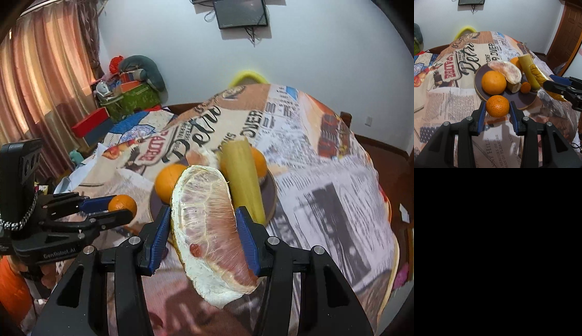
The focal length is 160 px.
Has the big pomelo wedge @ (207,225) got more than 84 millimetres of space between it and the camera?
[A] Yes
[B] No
A
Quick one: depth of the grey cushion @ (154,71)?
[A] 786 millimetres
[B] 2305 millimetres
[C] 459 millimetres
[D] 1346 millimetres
D
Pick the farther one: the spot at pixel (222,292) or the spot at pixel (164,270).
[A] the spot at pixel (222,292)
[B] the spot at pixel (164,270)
B
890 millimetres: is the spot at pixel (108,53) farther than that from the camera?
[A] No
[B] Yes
B
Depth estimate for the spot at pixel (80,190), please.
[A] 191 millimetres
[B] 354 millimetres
B
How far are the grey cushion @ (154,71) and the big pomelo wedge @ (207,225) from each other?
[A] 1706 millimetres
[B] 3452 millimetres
A
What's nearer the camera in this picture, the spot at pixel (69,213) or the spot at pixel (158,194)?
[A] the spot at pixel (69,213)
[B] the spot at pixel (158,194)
A
